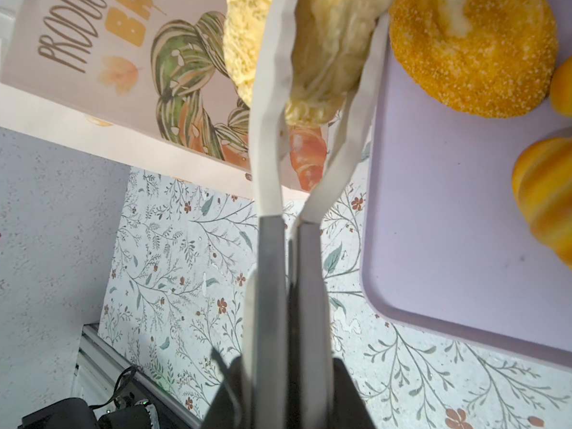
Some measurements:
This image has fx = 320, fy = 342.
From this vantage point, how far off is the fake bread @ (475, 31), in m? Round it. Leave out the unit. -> 0.22
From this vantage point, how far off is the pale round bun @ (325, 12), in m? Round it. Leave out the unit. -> 0.10
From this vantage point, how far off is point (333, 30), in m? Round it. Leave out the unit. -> 0.10
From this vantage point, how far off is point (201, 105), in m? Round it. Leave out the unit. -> 0.22
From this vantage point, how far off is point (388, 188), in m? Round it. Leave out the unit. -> 0.29
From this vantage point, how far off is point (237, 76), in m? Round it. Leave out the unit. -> 0.12
